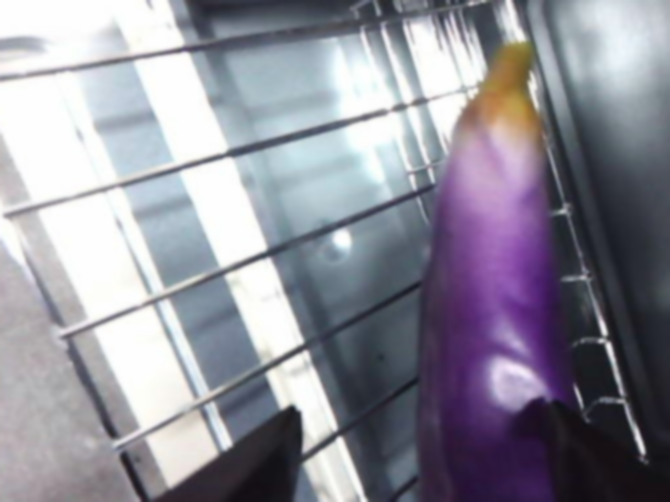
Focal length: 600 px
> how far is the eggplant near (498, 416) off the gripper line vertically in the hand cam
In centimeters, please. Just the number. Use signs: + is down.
-0.6
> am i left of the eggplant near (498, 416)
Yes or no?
Yes
